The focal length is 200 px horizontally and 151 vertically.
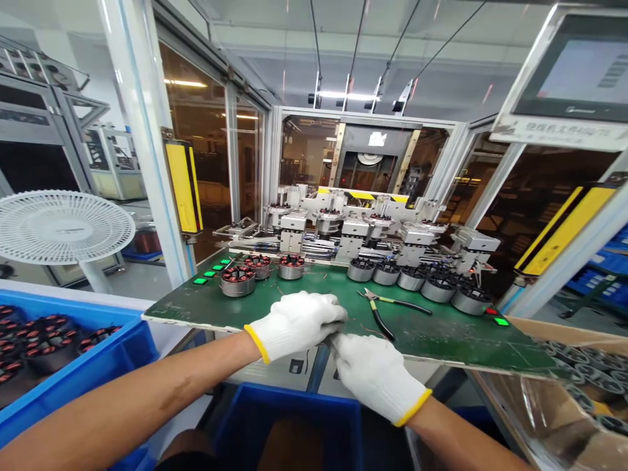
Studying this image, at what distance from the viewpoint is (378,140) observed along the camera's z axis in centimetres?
64.4

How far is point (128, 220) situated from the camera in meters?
0.68

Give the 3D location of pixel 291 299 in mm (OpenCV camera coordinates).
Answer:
(-31, 117, 283)

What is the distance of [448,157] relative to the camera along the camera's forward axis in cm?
98.5

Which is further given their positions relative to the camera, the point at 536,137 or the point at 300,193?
the point at 300,193

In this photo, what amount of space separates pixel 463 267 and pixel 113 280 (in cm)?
265.2

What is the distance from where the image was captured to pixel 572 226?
398mm

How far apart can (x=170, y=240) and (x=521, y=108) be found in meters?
0.79

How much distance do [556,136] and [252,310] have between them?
72.8 centimetres

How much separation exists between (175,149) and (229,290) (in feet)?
1.26

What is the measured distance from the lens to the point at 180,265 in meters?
0.57

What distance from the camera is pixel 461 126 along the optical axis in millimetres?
914

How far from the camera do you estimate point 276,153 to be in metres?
1.11

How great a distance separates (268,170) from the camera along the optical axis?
1139 mm

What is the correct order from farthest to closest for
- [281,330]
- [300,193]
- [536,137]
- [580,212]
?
[300,193] → [580,212] → [536,137] → [281,330]

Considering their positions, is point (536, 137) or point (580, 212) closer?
point (536, 137)

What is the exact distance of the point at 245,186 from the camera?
127.21 inches

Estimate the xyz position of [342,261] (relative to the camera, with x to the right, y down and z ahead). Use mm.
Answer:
(81, 97, 565)

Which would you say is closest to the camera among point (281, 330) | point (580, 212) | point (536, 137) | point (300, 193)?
point (281, 330)

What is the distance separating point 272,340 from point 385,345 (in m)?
0.15

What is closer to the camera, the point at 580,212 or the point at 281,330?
the point at 281,330

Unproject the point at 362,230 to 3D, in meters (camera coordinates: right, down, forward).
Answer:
(0.117, -0.016, 0.493)

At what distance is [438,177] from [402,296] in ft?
2.91
